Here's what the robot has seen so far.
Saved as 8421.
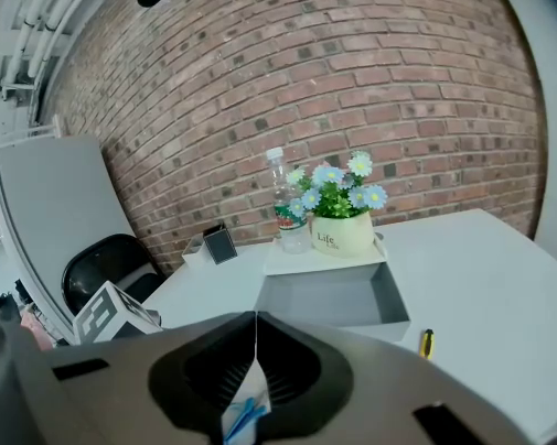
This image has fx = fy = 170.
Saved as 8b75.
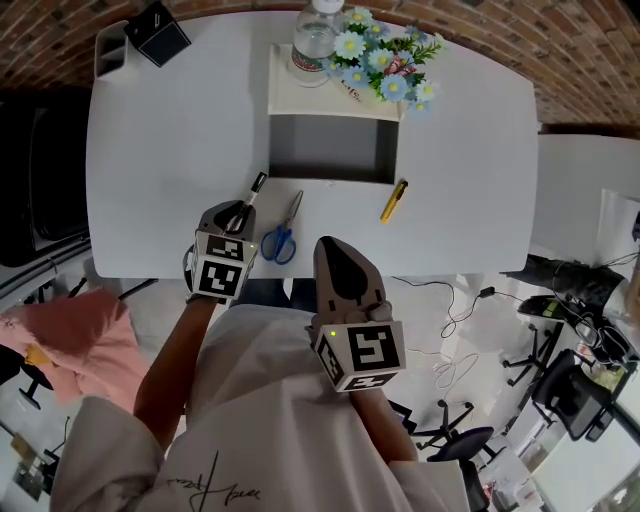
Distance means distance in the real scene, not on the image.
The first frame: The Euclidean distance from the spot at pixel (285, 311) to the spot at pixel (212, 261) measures 403 millimetres.
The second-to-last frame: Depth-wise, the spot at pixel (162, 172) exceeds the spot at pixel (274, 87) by 164 millimetres.
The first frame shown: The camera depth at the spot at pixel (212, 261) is 602 millimetres.
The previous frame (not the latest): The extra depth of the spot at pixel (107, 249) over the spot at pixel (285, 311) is 180 millimetres.
